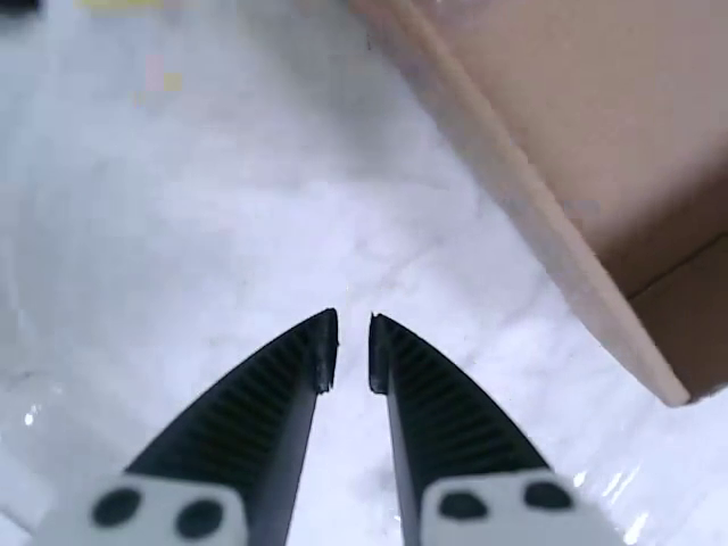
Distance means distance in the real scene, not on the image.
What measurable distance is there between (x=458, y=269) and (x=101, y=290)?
12.3 centimetres

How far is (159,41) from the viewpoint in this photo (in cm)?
15.9

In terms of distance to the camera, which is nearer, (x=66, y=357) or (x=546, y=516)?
(x=546, y=516)

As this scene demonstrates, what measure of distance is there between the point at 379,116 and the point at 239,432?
0.115 metres

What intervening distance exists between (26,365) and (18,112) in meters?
0.085

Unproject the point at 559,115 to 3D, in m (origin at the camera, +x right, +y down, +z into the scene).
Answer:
(0.061, -0.052, 0.169)

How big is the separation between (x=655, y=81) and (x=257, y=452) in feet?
0.548

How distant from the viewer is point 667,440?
8.13 inches

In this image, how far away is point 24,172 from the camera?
0.163 meters

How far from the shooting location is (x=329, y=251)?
178 millimetres

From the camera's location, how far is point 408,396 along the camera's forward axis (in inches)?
4.19

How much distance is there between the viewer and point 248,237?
0.175 m

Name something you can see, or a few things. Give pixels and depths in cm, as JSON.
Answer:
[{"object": "box wall", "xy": [569, 126], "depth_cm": 17.0}]

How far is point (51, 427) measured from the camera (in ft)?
0.605

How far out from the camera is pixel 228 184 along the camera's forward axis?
17.0 cm

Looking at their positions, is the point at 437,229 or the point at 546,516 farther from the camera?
the point at 437,229

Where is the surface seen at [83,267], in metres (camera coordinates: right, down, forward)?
(-0.097, -0.002, 0.172)

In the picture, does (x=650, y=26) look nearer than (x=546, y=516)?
No
